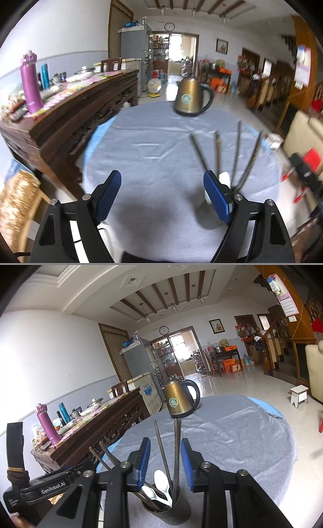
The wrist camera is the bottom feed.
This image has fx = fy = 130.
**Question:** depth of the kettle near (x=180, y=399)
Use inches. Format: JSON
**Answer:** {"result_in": 26.8}

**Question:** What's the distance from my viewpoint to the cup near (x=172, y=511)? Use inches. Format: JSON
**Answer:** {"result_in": 5.7}

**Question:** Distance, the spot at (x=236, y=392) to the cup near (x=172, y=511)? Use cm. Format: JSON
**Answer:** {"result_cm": 251.2}

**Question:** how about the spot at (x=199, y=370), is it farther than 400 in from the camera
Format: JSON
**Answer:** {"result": false}

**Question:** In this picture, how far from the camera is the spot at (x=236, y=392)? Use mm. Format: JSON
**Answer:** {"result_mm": 2169}

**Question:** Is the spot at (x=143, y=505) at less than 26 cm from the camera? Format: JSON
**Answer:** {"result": true}

